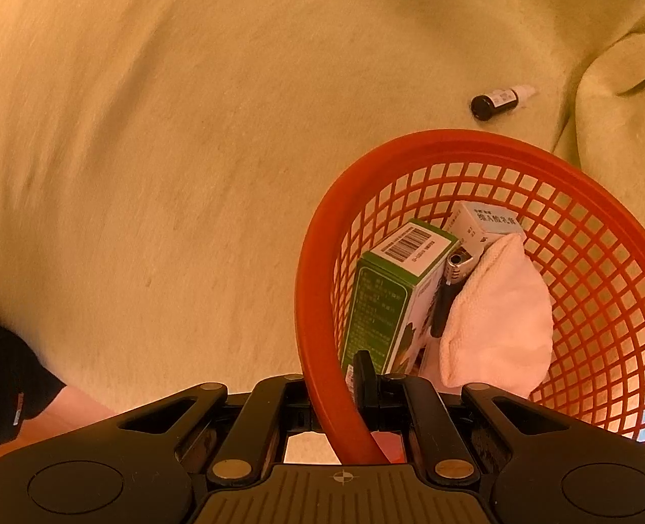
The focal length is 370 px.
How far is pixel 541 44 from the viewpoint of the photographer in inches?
9.66

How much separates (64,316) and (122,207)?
0.083m

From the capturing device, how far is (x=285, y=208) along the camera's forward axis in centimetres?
21.8

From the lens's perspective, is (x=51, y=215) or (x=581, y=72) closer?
(x=51, y=215)

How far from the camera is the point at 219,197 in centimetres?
21.0

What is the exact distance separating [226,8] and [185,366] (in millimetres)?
233

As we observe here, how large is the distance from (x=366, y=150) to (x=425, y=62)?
8.4cm

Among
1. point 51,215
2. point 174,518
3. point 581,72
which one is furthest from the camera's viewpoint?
point 581,72

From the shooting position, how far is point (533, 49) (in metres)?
0.244

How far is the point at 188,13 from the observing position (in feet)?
0.634

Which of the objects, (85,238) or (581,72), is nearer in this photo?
(85,238)

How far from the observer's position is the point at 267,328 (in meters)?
0.221

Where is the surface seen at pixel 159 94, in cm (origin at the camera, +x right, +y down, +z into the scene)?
(-10.2, -10.2, 19.6)

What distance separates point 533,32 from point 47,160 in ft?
1.291

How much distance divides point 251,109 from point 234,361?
0.503 ft

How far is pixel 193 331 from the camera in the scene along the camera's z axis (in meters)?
0.213

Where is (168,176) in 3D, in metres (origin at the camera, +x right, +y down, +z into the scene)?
(-0.092, -0.050, 0.203)

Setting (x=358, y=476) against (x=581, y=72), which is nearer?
(x=358, y=476)

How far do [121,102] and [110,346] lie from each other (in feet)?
0.499

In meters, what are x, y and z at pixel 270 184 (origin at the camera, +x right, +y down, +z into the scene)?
(-0.031, -0.046, 0.215)

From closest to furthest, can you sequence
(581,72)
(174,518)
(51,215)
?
(174,518)
(51,215)
(581,72)

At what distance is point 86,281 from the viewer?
19.7 centimetres

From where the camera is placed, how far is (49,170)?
185 millimetres
